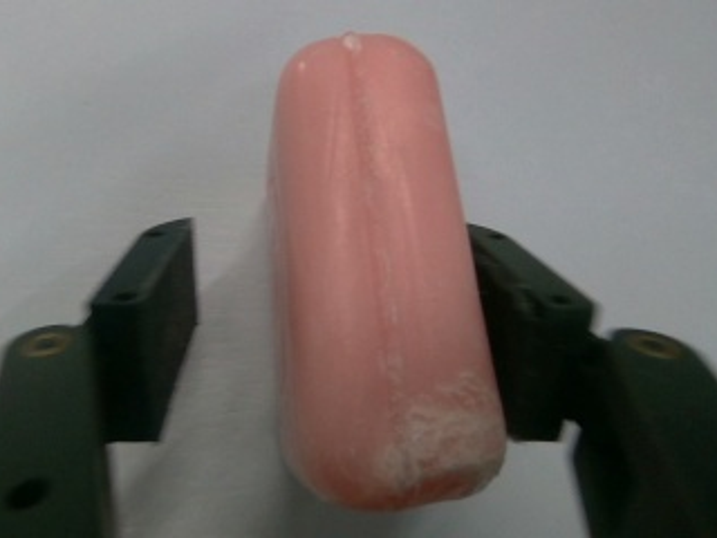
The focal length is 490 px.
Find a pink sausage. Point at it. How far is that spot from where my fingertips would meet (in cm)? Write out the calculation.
Where the fingertips would meet: pixel (330, 301), depth ≈ 11.4 cm
Pink sausage: pixel (393, 415), depth ≈ 6.4 cm
Ahead = object depth − fingertip depth = 6.4 − 11.4 = -5.0 cm
Right of the fingertips ≈ 0.4 cm
Down from the fingertips ≈ 1.2 cm
Distance = √(ahead² + right² + down²) = √((-5.0)² + 0.4² + 1.2²) = 5.2 cm
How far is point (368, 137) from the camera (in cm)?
7.9
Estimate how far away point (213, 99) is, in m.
0.142
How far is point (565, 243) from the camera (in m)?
0.135
